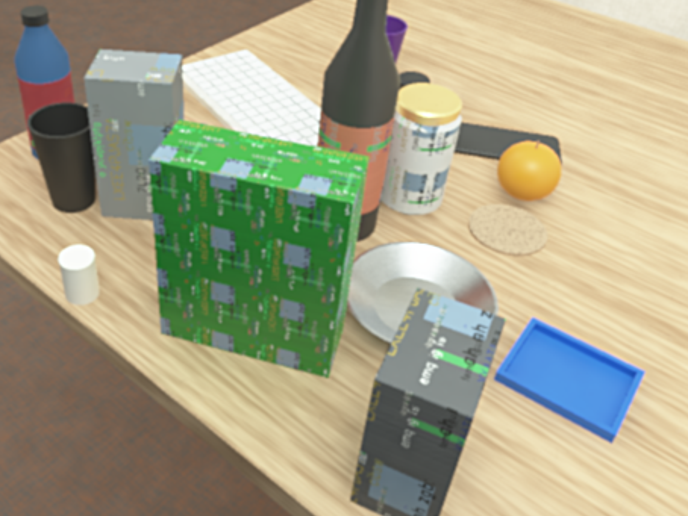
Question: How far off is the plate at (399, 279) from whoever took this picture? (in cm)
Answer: 79.6 centimetres

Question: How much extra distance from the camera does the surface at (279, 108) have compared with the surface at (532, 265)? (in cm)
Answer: 16.1 centimetres

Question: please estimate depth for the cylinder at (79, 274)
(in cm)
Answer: 69.4 centimetres

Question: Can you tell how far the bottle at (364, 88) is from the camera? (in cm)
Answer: 70.9 centimetres

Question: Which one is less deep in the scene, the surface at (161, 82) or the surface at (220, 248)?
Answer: the surface at (220, 248)

